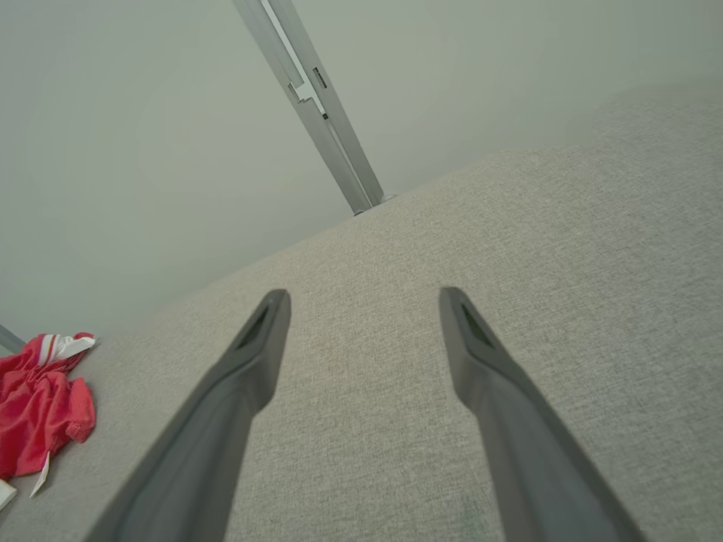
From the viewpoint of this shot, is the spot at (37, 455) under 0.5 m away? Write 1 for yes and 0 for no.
1
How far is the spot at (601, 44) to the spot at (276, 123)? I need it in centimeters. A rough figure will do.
56 cm
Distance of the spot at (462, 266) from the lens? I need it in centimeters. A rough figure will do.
28 cm
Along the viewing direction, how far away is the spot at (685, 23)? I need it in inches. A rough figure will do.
23 in
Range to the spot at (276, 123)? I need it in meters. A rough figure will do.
0.66 m
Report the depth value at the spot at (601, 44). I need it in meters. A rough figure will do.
0.60 m
